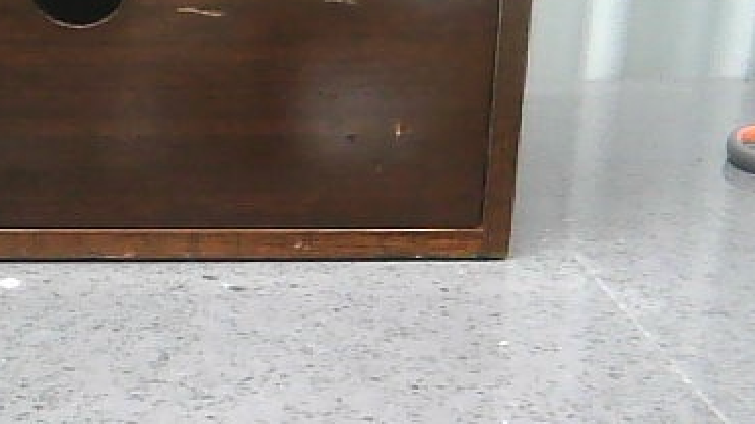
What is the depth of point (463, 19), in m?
0.38
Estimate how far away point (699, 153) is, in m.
0.91
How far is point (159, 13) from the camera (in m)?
0.38
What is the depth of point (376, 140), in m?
0.40
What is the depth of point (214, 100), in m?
0.40
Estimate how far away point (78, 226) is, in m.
0.41
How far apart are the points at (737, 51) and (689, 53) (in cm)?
5.4
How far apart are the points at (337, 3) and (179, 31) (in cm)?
6.2
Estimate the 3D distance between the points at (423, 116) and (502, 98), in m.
0.03
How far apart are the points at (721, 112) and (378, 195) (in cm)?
60.5
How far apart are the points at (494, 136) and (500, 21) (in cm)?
4.4
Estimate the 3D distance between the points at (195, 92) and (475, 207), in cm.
12.2
